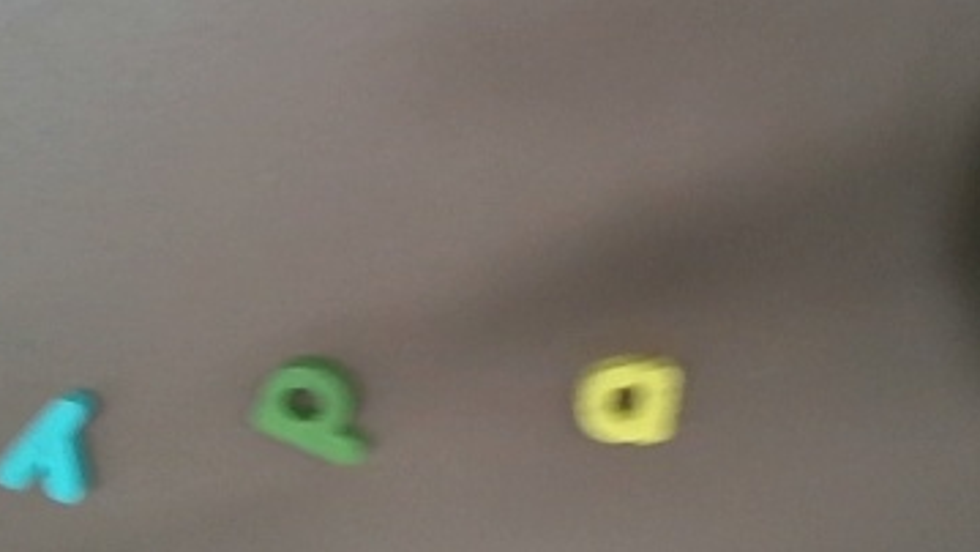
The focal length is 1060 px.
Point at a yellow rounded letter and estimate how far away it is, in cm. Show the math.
Pixel: (629, 403)
Edges: (575, 396), (681, 404)
Size in the image = √((681 − 575)² + (404 − 396)²) = 106 px
Physical size ≈ 3.1 cm
Depth = focal length × physical size ÷ size in the image = 1060 × 3.1 ÷ 106 = 31.0 cm
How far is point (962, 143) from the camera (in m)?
0.296
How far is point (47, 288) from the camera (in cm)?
29.6
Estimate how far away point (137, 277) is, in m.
0.296
